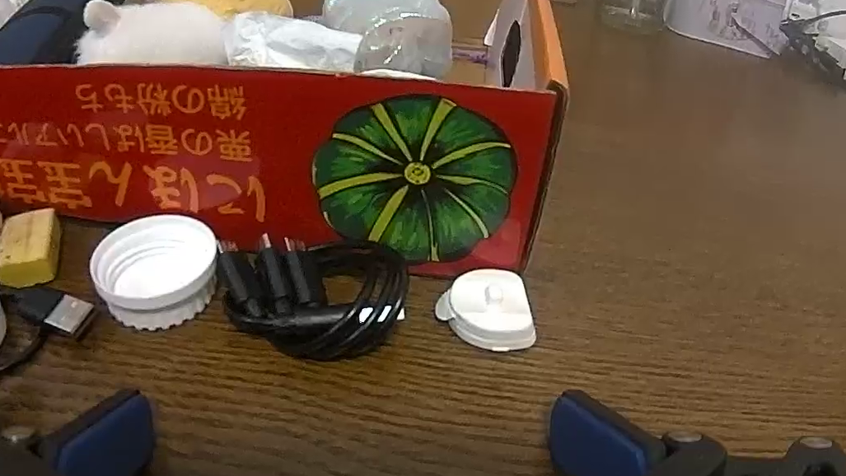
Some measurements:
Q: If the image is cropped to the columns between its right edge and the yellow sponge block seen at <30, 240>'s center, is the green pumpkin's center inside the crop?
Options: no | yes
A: yes
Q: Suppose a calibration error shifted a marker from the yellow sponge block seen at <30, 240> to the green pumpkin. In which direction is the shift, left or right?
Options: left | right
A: right
